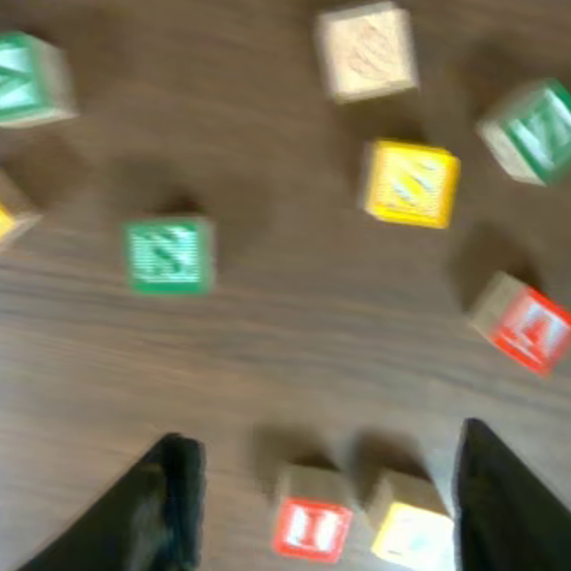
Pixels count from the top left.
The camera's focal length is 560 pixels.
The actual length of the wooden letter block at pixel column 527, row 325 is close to 4.4 cm.
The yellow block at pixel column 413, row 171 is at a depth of 23.1 cm.
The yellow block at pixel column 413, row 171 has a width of 3.6 cm.
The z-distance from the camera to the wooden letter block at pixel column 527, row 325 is 24.7 cm.
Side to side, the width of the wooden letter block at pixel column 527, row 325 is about 2.9 cm.
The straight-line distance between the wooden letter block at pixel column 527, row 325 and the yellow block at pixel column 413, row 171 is 8.6 cm.
